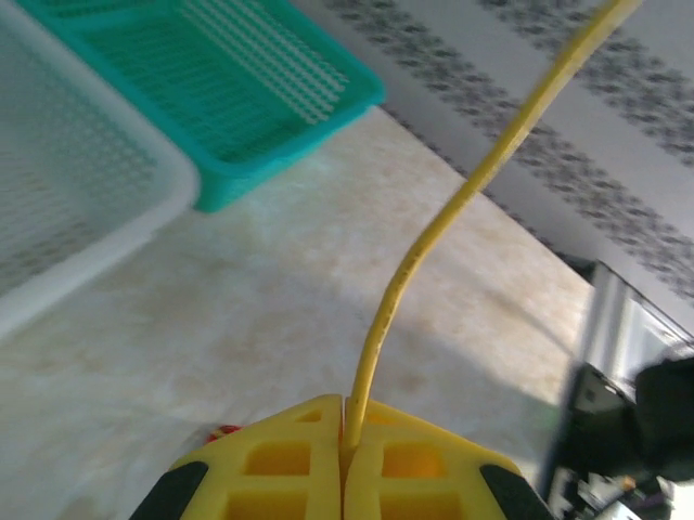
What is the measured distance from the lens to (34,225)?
33.8 cm

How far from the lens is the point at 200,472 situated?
0.202 feet

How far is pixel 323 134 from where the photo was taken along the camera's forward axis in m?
0.386

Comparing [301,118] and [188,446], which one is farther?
[301,118]

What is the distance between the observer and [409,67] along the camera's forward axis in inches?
25.93

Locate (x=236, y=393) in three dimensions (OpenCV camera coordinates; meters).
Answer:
(-0.082, 0.103, 0.338)

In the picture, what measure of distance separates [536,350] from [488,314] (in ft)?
0.230

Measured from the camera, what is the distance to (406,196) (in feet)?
1.820

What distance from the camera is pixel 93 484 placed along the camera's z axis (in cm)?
27.2

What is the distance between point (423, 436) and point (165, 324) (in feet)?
1.032

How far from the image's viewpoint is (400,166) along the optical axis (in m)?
0.586

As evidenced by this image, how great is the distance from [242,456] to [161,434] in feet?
0.904

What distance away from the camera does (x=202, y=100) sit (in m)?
0.496

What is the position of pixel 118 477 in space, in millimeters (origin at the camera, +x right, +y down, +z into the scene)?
(-146, 141, 279)

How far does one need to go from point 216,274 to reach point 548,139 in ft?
1.636

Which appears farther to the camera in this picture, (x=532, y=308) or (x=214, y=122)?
(x=532, y=308)

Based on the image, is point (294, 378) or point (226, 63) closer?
point (294, 378)
